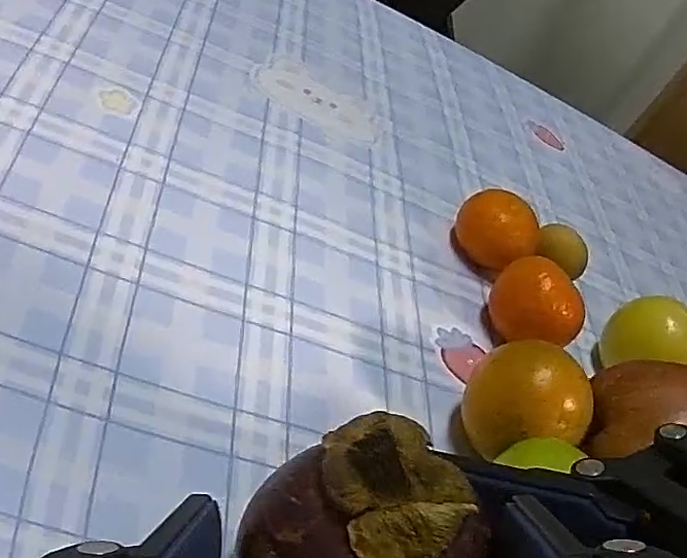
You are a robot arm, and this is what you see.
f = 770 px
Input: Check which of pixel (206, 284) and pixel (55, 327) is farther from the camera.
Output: That would be pixel (206, 284).
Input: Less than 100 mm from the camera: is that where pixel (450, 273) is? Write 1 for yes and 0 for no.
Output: 0
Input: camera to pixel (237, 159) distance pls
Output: The camera is 292 mm from pixel (237, 159).
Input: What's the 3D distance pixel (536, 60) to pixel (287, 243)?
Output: About 1180 mm apart.
